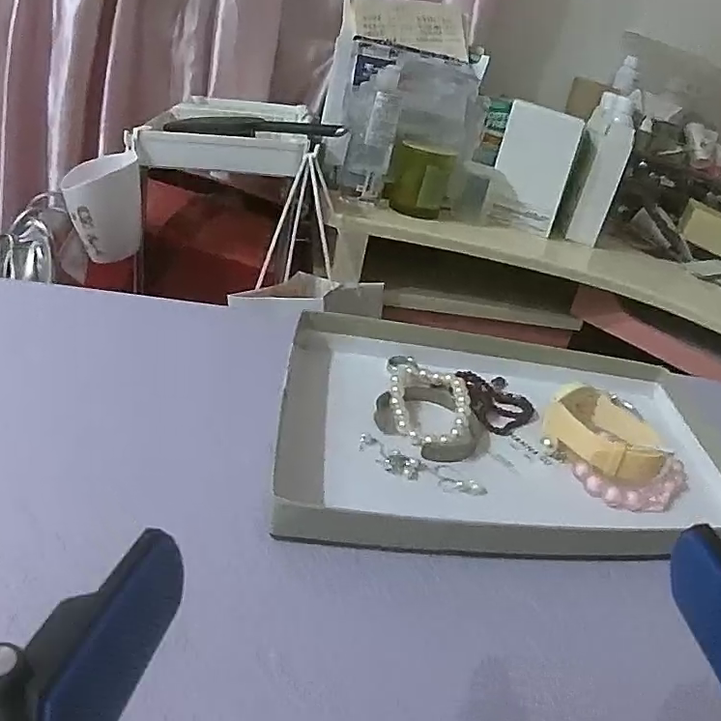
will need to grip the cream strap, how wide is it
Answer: 8.2 centimetres
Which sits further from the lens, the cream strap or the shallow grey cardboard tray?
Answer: the cream strap
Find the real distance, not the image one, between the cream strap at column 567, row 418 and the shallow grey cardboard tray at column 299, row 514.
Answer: 18.5 centimetres
